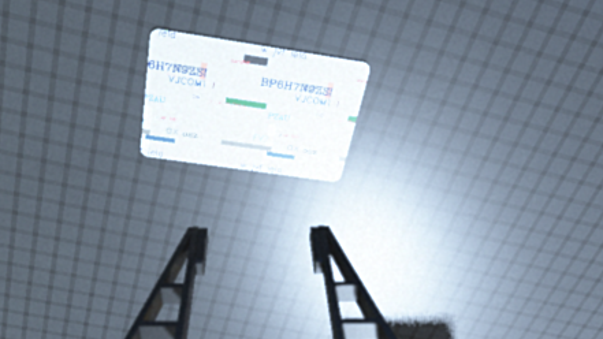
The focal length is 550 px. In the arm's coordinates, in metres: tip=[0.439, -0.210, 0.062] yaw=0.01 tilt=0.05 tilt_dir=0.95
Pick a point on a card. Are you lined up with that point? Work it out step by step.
Card: pixel (249, 105)
Going straight down, the gripper lands at: (250, 106)
Gap right in the picture: about -0.001 m
Gap up in the picture: about 0.000 m
Picture right, in the arm's axes = (cos(yaw), sin(yaw)) = (cos(0.01), sin(0.01)) = (1.000, 0.010)
Picture up, in the arm's axes = (-sin(yaw), cos(yaw)) = (-0.010, 1.000)
Move = gap right * picture right + gap up * picture up = -0.001 * (1.000, 0.010) + 0.000 * (-0.010, 1.000) = (-0.001, 0.000) m
Goal = tip + move = (0.439, -0.210) + (-0.001, 0.000) = (0.438, -0.210) m
Length of the move = sqrt((-0.001)^2 + 0.000^2) = 0.001 m
Lined up (within 0.02 m)? 0.001 < 0.02, so yes
